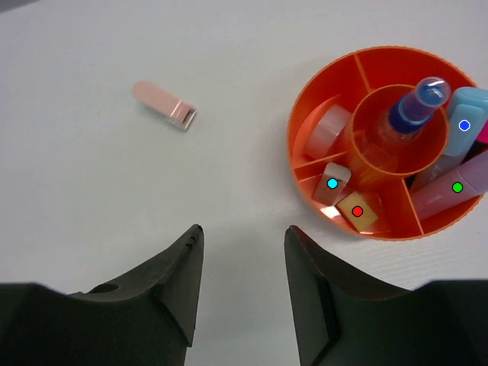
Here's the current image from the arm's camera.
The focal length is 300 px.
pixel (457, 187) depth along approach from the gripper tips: 5.2 centimeters.
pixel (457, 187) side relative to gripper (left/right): Right.
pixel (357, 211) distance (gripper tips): 15.0 centimeters.
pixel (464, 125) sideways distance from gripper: 13.7 centimeters right.
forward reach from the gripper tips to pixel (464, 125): 6.7 centimeters.
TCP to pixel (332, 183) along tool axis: 7.8 centimeters.
